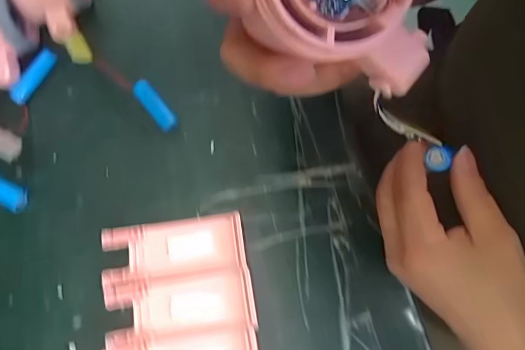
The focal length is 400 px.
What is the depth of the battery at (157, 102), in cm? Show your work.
Opposite edges: (136, 81), (173, 129)
Actual span ~ 5.1 cm
Span in pixels = sqrt((173 - 136)**2 + (129 - 81)**2) = 61 px
Depth = focal length * actual span / span in pixels = 400 * 5.1 / 61 = 33.4 cm
